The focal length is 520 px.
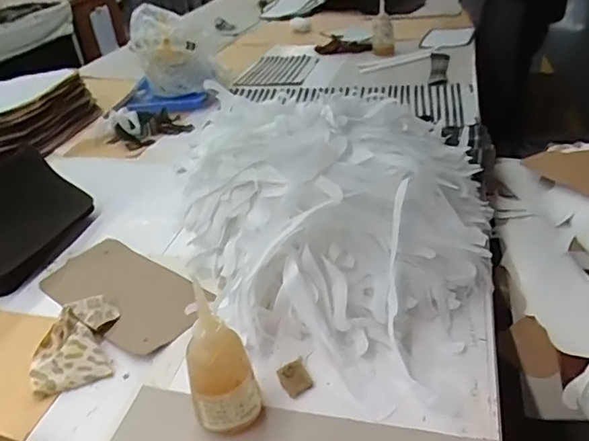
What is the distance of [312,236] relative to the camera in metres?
0.597

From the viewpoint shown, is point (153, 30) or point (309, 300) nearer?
point (309, 300)

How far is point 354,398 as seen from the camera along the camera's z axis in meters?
0.524

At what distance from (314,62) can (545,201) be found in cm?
81.4

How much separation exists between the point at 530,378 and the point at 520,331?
5.5 cm

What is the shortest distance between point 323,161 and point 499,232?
0.312m

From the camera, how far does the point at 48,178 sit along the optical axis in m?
0.831

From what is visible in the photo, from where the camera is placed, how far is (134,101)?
1276mm

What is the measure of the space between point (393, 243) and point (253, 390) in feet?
0.767

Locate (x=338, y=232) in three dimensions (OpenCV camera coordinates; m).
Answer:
(0.051, 0.014, 0.607)

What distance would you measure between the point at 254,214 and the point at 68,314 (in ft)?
0.834

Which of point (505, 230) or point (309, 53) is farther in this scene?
point (309, 53)

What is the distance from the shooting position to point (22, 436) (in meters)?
0.530

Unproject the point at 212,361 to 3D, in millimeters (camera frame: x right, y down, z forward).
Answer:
(-74, 127, 472)

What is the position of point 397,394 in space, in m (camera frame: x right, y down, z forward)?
(0.103, 0.175, 0.526)

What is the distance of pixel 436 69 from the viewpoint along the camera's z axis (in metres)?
1.423

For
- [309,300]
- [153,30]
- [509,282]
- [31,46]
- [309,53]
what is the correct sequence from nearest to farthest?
[309,300]
[509,282]
[153,30]
[309,53]
[31,46]

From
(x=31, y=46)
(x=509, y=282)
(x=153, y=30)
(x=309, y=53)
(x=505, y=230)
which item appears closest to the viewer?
(x=509, y=282)

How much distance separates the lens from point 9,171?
78.4cm

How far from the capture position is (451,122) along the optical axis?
0.984 m

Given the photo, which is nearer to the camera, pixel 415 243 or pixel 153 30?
pixel 415 243

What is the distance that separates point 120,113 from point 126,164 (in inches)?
9.64

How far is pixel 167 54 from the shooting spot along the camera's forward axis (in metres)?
1.245
